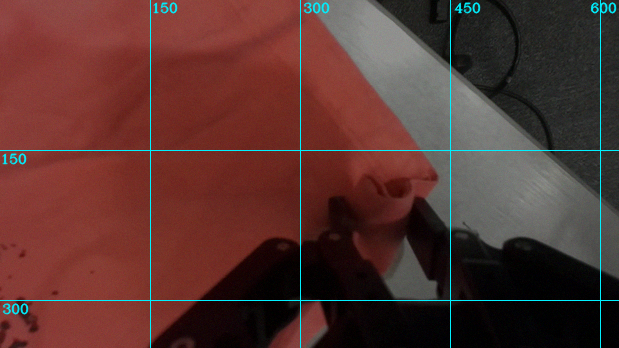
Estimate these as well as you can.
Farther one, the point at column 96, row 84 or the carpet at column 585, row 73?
The carpet at column 585, row 73.

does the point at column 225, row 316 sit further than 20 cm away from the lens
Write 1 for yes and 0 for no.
0

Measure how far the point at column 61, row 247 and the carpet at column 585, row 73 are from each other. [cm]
115.1 cm.

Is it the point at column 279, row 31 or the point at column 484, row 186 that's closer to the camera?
The point at column 279, row 31.

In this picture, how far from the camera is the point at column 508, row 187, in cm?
18.5 cm.

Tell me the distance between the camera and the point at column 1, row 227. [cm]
15.7 cm.

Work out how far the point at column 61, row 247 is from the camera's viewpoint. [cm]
16.3 cm.

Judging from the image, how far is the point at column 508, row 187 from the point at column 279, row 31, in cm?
13.9 cm.

